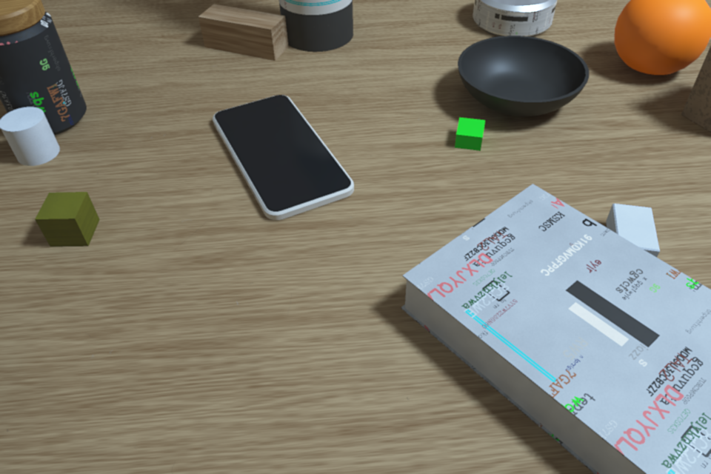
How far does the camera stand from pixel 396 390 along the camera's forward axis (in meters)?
0.348

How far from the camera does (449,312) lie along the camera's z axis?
1.134ft

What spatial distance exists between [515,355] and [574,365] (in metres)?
0.030

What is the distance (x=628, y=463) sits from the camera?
0.944 feet

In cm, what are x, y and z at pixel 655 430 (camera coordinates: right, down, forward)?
(14.6, 9.4, 29.3)

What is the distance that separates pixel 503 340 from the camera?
0.331 metres

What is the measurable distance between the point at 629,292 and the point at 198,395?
0.258m

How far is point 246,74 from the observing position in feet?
1.954

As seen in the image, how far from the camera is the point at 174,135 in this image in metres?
0.527

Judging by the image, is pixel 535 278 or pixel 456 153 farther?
pixel 456 153

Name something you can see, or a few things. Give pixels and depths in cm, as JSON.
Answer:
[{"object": "phone", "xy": [281, 157], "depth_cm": 48.8}, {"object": "block", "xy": [244, 32], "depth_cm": 60.3}]

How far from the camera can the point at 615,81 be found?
57.2 cm

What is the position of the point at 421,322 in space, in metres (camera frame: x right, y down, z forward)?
(0.041, 0.054, 0.380)

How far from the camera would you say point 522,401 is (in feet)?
1.096

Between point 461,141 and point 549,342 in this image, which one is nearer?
point 549,342

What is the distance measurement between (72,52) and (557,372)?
0.579 m

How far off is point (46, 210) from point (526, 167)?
36.2 centimetres

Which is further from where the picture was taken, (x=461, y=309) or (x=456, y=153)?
(x=456, y=153)
